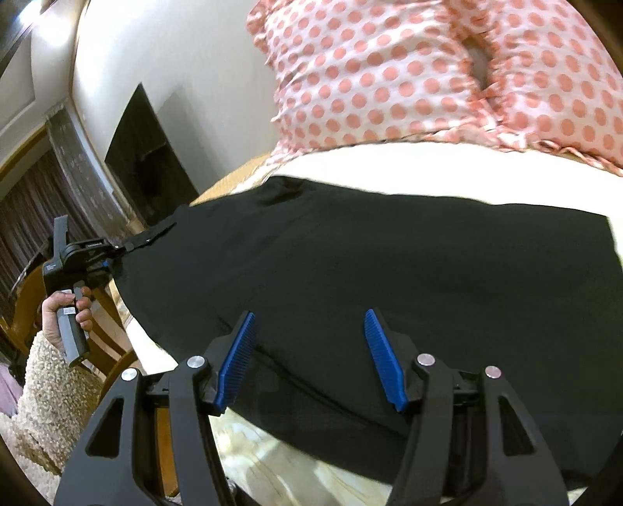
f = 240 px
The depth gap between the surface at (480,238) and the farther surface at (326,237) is 6.1 centimetres.
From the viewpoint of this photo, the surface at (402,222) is 19.0 centimetres away.
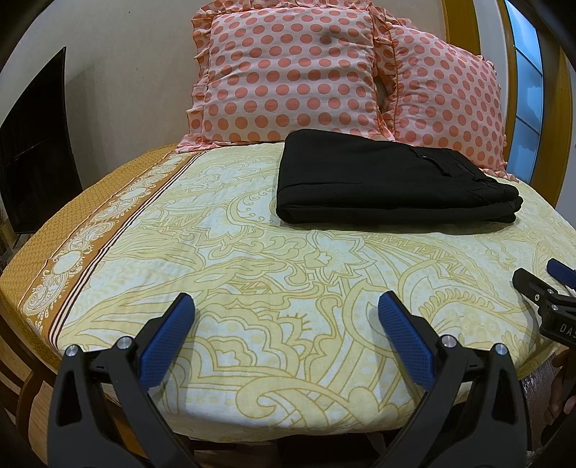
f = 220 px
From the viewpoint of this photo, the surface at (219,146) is 46.4 centimetres away.
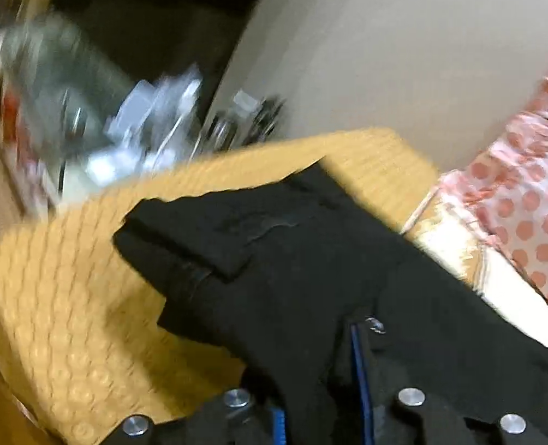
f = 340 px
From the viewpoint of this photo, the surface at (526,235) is 37.1 centimetres away.
